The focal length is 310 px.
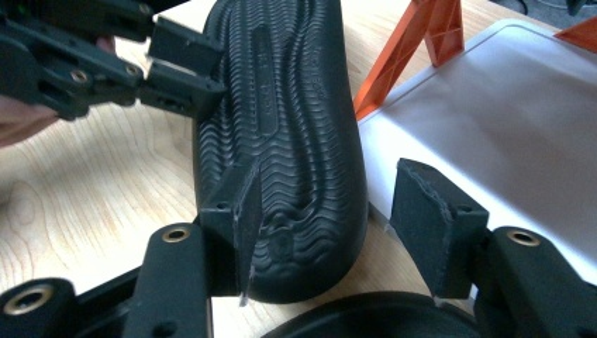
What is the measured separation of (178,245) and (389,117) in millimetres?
204

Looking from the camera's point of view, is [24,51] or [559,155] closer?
[24,51]

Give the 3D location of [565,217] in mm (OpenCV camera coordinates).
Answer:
(161, 29, 183)

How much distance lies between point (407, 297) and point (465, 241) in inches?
3.77

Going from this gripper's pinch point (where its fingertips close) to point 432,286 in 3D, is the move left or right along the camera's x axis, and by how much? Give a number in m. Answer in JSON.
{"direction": "right", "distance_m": 0.026}

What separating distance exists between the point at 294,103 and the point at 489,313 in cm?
13.6

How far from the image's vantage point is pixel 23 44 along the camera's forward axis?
116mm

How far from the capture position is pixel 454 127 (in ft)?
0.746

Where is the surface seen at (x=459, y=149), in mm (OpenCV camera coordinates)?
(114, -13, 216)

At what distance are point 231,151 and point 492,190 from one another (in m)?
0.166

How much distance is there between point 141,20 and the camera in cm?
17.1

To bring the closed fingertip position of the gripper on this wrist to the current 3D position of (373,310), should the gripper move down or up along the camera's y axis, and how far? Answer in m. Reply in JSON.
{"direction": "down", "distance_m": 0.063}

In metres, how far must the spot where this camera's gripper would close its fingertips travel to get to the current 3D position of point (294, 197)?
0.036

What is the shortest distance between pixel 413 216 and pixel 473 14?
0.337 metres

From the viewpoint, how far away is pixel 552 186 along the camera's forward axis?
0.196 m

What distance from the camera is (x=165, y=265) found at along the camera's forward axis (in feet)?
0.191

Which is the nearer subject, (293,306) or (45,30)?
(45,30)

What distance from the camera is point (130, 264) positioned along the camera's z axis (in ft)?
0.617

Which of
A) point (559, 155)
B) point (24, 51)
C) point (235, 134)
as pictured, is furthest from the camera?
point (559, 155)

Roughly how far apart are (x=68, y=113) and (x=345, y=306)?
0.156 metres

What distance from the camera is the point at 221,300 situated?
17.4 centimetres

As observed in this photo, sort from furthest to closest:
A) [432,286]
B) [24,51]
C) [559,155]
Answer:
[559,155] > [24,51] > [432,286]

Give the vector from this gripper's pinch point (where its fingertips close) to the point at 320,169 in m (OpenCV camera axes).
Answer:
(0.002, -0.006, 0.039)

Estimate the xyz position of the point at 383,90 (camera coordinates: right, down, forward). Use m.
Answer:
(0.064, -0.058, 0.228)

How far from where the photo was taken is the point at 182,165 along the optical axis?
22.9 centimetres

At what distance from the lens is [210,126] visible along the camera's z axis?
0.178 meters

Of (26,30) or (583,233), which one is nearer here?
(26,30)
